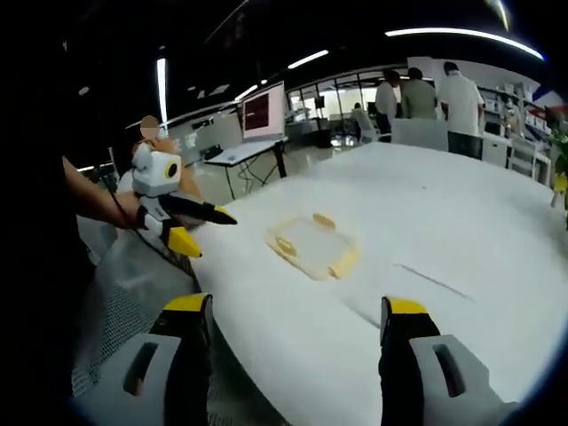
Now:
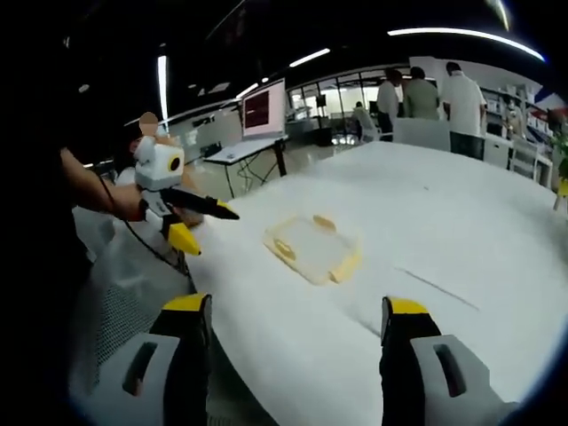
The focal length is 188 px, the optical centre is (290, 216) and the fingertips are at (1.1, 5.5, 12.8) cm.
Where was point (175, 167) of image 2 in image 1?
[172, 173]
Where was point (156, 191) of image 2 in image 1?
[154, 197]
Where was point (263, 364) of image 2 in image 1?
[261, 364]
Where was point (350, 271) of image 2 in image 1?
[349, 267]
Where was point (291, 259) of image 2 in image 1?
[292, 256]
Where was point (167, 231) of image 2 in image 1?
[167, 235]
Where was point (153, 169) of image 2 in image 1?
[151, 176]
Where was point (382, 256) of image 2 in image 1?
[381, 252]
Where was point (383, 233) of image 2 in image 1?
[382, 231]
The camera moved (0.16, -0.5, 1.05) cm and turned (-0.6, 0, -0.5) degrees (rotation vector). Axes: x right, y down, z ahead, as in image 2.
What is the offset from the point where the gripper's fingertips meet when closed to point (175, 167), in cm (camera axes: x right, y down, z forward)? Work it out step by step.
Same point in image 1: (172, 173)
Lens distortion: too large to triangulate
Estimated depth ≈ 24.6 cm
Right of the camera ≈ -18.0 cm
Down from the camera ≈ -7.6 cm
From the fingertips = (right, down, depth) - fingertips = (-18.0, -7.6, 24.6) - (1.1, 5.5, 12.8) = (-19.1, -13.1, 11.8) cm
Would closing now pinch that exact spot? no
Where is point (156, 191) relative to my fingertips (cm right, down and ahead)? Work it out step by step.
Same point in image 1: (154, 197)
Lens distortion: too large to triangulate
Estimated depth ≈ 23.4 cm
Right of the camera ≈ -20.6 cm
Down from the camera ≈ -3.9 cm
From the fingertips = (right, down, depth) - fingertips = (-20.6, -3.9, 23.4) - (1.1, 5.5, 12.8) = (-21.7, -9.4, 10.6) cm
Would closing now pinch that exact spot? no
